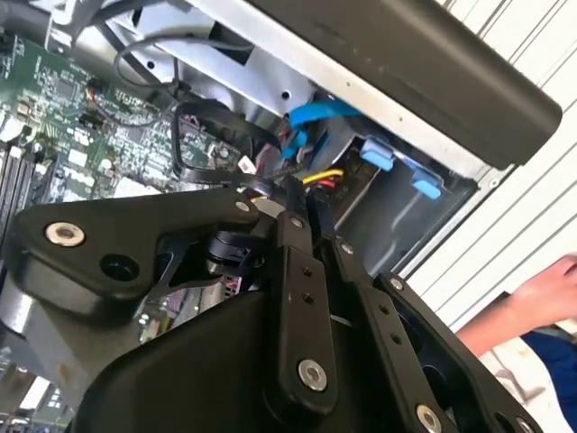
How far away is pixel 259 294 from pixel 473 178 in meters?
0.13

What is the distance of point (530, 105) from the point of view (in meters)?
0.15

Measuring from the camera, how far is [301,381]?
6.4 cm

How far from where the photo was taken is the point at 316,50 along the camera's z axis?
13.6 centimetres

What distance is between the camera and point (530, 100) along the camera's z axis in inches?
6.07

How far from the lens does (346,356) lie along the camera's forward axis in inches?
3.28

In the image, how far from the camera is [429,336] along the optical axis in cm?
10.1

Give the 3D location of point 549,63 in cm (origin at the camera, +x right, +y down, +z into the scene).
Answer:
(22.6, -13.0, 30.4)

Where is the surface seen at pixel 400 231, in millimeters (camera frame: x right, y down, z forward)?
(72, 10, 226)

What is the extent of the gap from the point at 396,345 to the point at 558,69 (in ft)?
1.13

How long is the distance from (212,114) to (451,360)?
9.82 inches

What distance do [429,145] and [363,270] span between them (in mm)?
75

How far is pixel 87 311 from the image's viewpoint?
0.213 feet

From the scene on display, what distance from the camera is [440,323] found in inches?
4.21

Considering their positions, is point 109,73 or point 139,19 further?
point 109,73

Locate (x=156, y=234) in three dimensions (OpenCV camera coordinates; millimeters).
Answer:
(-30, 5, 82)

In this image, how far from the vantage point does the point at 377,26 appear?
133 millimetres

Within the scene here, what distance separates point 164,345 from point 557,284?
674mm

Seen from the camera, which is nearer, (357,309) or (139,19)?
(357,309)

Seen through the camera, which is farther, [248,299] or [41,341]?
[248,299]

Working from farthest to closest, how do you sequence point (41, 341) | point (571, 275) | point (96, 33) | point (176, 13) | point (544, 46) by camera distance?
point (571, 275) > point (544, 46) > point (96, 33) > point (176, 13) > point (41, 341)

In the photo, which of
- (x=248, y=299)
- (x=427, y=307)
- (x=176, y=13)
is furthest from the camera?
(x=176, y=13)

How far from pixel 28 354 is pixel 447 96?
16.2 cm
